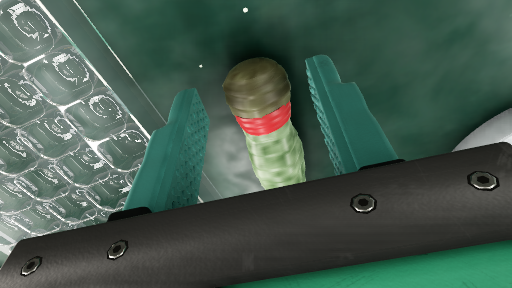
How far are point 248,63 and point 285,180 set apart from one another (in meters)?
0.07

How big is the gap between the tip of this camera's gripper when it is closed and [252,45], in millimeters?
30

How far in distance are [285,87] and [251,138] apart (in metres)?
0.03

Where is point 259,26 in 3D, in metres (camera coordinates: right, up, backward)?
(0.002, 0.059, -0.159)

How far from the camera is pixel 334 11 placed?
0.510 ft

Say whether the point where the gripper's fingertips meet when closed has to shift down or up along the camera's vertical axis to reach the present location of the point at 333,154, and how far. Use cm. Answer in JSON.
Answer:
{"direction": "down", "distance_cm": 2.8}

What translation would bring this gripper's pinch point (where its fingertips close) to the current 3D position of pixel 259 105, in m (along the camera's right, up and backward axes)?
(0.002, -0.007, -0.001)

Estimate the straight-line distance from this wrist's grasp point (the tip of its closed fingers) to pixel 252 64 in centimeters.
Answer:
1.4

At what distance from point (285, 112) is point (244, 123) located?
0.02 m

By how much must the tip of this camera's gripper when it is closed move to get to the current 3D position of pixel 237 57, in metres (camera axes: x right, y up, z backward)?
(-0.009, 0.021, -0.018)

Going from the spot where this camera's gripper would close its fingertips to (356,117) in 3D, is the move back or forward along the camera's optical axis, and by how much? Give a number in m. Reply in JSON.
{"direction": "back", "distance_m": 0.052}

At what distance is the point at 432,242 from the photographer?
0.165 feet

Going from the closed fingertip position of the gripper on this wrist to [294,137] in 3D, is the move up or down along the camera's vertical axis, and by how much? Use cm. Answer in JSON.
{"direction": "down", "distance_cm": 2.1}

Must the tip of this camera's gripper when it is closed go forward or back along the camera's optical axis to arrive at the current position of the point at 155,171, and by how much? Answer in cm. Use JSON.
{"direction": "back", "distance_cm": 4.6}

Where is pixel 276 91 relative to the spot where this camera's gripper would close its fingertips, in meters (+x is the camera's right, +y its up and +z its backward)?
(0.010, 0.000, -0.002)

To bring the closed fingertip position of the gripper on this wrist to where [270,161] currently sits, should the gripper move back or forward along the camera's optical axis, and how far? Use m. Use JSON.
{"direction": "forward", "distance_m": 0.025}

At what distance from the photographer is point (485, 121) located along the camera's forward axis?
199 mm

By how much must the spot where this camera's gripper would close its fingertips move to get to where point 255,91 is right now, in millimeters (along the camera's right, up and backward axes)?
(0, 0, 3)

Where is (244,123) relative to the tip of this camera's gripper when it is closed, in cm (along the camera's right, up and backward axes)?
(-0.5, -1.4, -1.1)

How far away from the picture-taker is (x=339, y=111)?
0.10m
